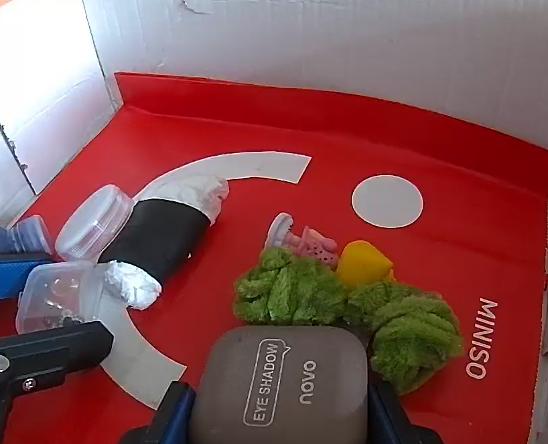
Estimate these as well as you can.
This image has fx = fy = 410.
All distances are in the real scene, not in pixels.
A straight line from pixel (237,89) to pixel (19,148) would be 125 mm long.
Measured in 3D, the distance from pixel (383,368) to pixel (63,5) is 246 mm.
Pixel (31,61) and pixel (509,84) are 238 mm apart.
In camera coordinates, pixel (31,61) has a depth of 189 mm.
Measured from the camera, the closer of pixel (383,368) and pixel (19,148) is pixel (383,368).
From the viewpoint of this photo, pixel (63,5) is 195 mm away.
